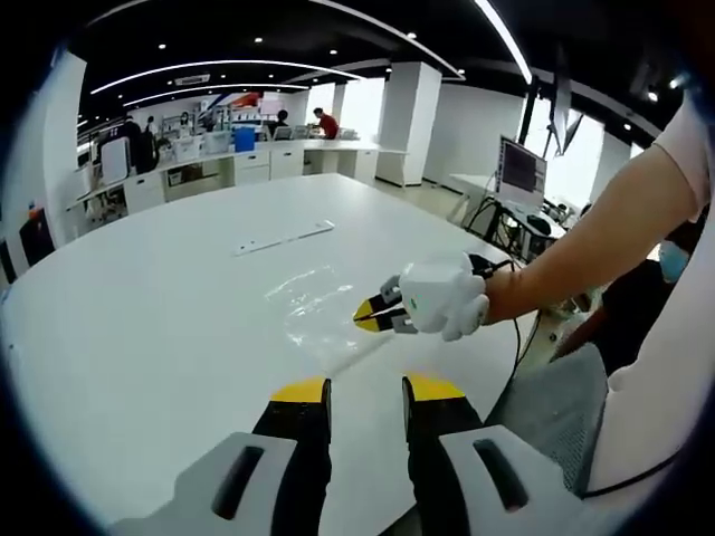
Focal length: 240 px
the spot at pixel [305, 329] camera range: 36 cm.
distance from camera to the spot at pixel [246, 285]: 42 cm.
range to the spot at pixel [280, 318]: 37 cm.
estimated 3D distance, the spot at pixel [246, 285] to the spot at pixel [310, 176]: 88 cm.
measured distance the spot at pixel [200, 427] to the spot at pixel [392, 377]: 27 cm.
